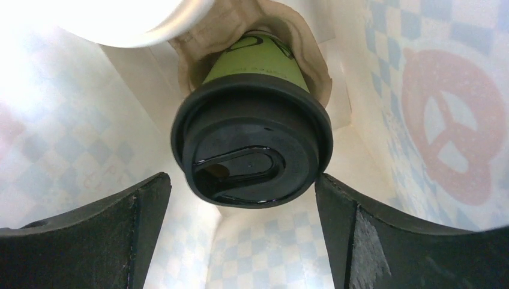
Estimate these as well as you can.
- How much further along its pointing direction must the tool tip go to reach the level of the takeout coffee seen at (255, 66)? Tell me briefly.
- 3.7 cm.
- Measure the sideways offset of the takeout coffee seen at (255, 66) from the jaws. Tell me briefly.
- 0.9 cm to the right, roughly.
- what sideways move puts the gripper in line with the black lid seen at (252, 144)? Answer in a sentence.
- It's 0.7 cm to the right.
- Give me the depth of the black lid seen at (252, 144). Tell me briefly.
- Roughly 11.9 cm from the viewpoint.
